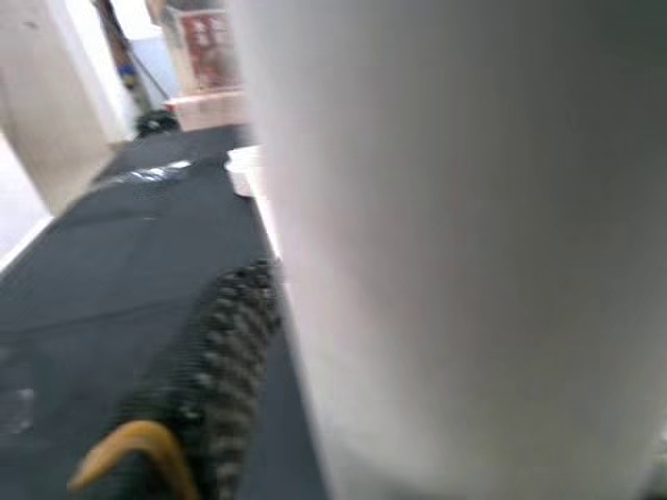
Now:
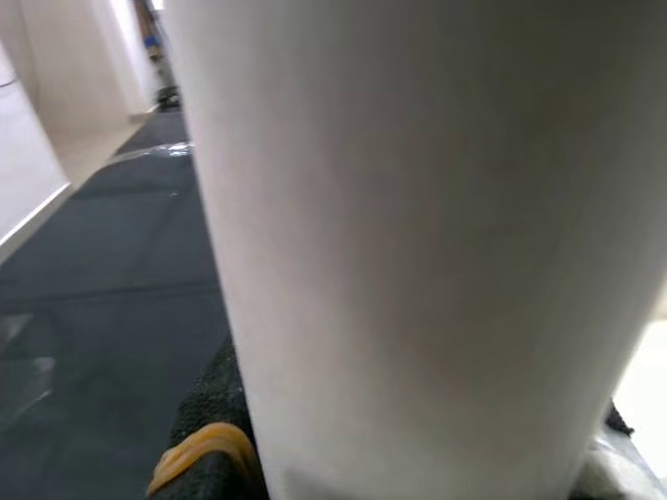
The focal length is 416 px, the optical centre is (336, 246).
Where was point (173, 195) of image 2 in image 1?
[147, 220]
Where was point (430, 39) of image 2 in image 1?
out of view
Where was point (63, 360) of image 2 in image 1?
[43, 391]
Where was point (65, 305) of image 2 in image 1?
[44, 337]
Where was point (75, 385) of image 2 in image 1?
[56, 414]
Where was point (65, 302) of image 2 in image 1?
[44, 334]
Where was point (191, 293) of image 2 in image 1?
[168, 313]
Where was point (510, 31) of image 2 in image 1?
out of view
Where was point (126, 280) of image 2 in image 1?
[105, 307]
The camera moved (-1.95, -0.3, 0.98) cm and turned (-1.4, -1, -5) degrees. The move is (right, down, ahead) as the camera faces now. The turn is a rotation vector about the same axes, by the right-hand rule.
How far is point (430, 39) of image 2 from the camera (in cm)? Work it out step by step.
In image 1: out of view, so can't triangulate
Estimated depth ~ 3.8 cm
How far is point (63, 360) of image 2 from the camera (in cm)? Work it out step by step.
In image 1: (43, 391)
Lens distortion: small
With the camera's turn undone = (43, 391) rotated by (1.4, 1, 5) degrees = (45, 353)
Parallax in x = 45 - 63 = -18 px
Pixels from centre = 45 - 336 = -291 px
Depth = (focal length * move right - pixels from centre * move ahead) / parallax = (416 * (-1.95) - (-291) * 0.98) / (-18) = (-811.2 - (-285.18)) / (-18) = -526.02 / (-18) = 29.2 cm
